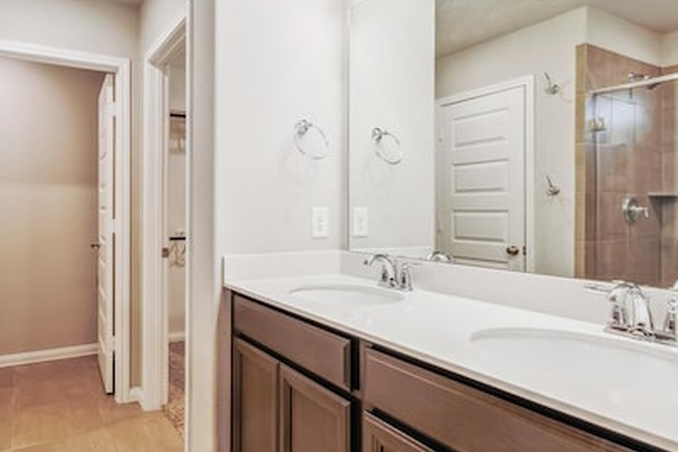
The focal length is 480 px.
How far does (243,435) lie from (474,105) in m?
1.41

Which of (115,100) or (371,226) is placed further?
(115,100)

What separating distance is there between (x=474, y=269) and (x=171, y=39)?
1685mm

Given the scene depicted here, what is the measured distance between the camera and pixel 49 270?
333 centimetres

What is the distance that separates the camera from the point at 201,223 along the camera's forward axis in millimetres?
1841

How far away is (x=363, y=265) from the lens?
6.43 feet

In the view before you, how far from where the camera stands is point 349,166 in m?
2.07

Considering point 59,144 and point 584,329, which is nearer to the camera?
point 584,329

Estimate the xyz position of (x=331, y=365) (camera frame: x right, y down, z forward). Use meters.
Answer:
(-0.03, 0.36, 1.25)

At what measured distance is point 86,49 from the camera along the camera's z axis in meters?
2.51

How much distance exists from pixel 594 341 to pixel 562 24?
864 millimetres

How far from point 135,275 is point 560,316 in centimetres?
218

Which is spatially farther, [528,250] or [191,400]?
[191,400]

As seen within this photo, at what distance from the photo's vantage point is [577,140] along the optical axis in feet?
4.61

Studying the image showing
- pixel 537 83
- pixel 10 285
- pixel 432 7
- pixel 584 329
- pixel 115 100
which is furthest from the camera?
pixel 10 285

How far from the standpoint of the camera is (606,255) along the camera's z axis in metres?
1.32

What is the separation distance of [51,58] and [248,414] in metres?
2.17

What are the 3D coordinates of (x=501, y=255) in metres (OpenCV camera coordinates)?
(0.49, 0.09, 1.57)

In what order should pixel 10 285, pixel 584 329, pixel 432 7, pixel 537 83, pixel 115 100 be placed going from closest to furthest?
1. pixel 584 329
2. pixel 537 83
3. pixel 432 7
4. pixel 115 100
5. pixel 10 285

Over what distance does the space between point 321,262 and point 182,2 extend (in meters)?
1.30

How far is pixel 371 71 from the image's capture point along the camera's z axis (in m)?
2.01

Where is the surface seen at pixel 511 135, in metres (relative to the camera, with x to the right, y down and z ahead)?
(0.52, -0.28, 1.57)

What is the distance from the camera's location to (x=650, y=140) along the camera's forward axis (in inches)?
49.4
